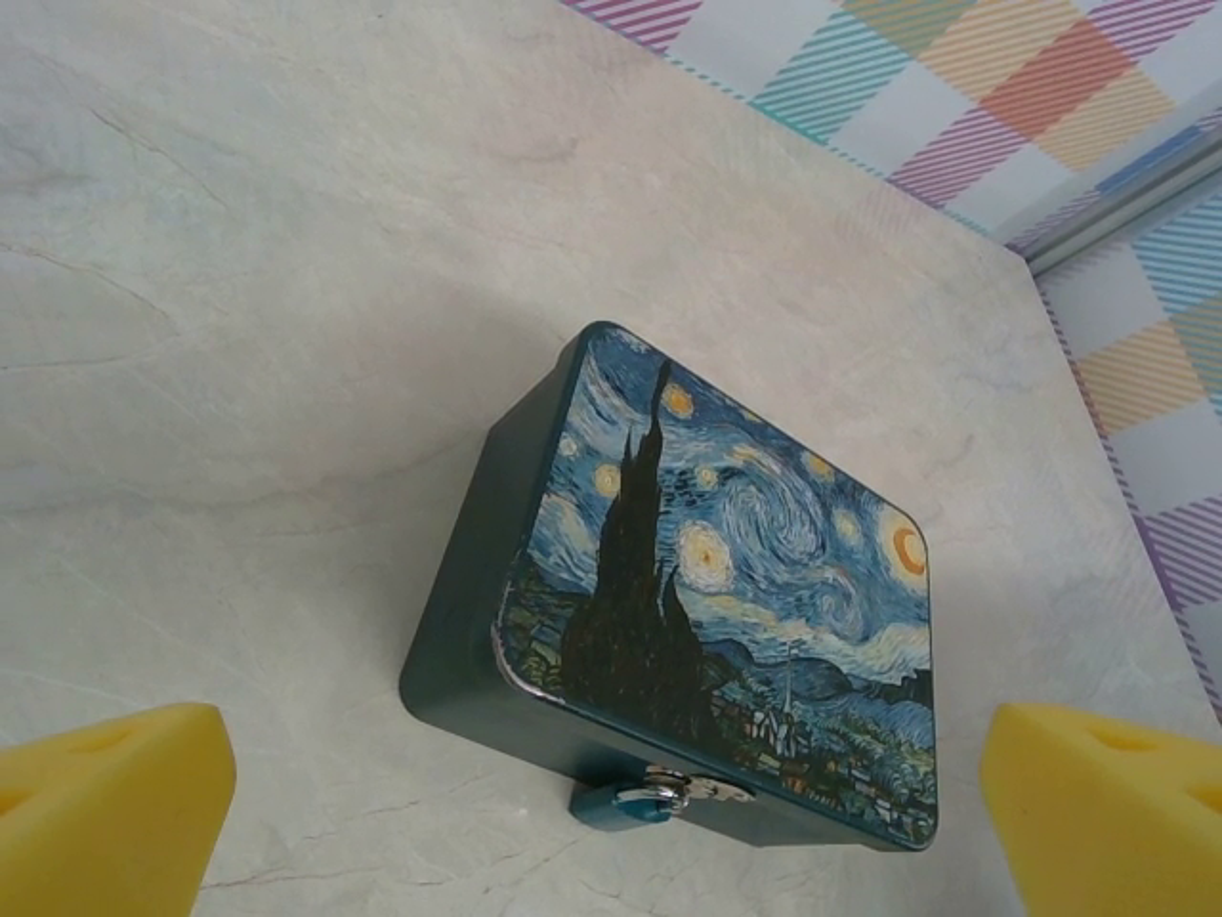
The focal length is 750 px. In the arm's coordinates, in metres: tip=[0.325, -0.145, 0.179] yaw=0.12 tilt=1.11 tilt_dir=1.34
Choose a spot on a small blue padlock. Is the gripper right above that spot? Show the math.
Small blue padlock: pixel (638, 803)
Spot straight below the gripper: (272, 837)
Offset right in the image ~ 0.103 m
Offset up in the image ~ 0.012 m
Image right, in the arm's axes = (cos(yaw), sin(yaw)) = (cos(0.12), sin(0.12)) = (0.993, 0.120)
Image up, in the arm's axes = (-sin(yaw), cos(yaw)) = (-0.120, 0.993)
Move = offset right * image right + offset up * image up = 0.103 * (0.993, 0.120) + 0.012 * (-0.120, 0.993) = (0.101, 0.024) m
Target = tip + move = (0.325, -0.145) + (0.101, 0.024) = (0.426, -0.121) m
Distance to move = sqrt(0.101**2 + 0.024**2) = 0.104 m
Lined up (within 0.02 m)? 0.104 >= 0.02, so no
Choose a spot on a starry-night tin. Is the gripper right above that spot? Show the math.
Starry-night tin: pixel (724, 591)
Spot straight below the gripper: (272, 837)
Offset right in the image ~ 0.102 m
Offset up in the image ~ 0.068 m
Image right, in the arm's axes = (cos(yaw), sin(yaw)) = (cos(0.12), sin(0.12)) = (0.993, 0.120)
Image up, in the arm's axes = (-sin(yaw), cos(yaw)) = (-0.120, 0.993)
Move = offset right * image right + offset up * image up = 0.102 * (0.993, 0.120) + 0.068 * (-0.120, 0.993) = (0.093, 0.080) m
Target = tip + move = (0.325, -0.145) + (0.093, 0.080) = (0.418, -0.065) m
Distance to move = sqrt(0.093**2 + 0.080**2) = 0.123 m
Lined up (within 0.02 m)? 0.123 >= 0.02, so no
